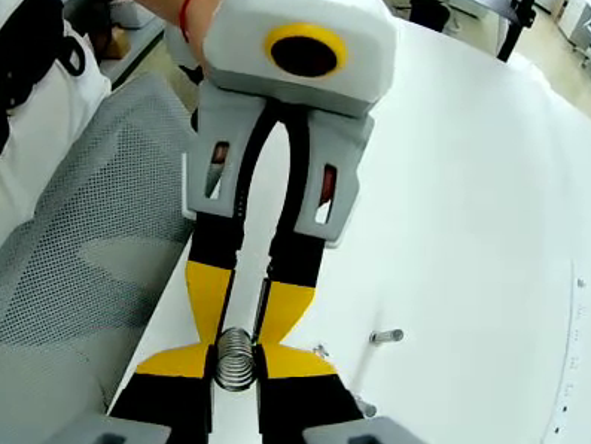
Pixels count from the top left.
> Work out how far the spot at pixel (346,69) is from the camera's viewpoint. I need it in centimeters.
approximately 10.0 cm
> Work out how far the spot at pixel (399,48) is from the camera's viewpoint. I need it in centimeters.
approximately 51.2 cm
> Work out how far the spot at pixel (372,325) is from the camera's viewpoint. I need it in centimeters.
approximately 31.6 cm
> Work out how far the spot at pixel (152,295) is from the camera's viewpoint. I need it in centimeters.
approximately 34.1 cm
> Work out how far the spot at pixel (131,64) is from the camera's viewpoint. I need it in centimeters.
approximately 144.1 cm
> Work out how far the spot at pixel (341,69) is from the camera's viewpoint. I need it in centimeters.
approximately 9.9 cm
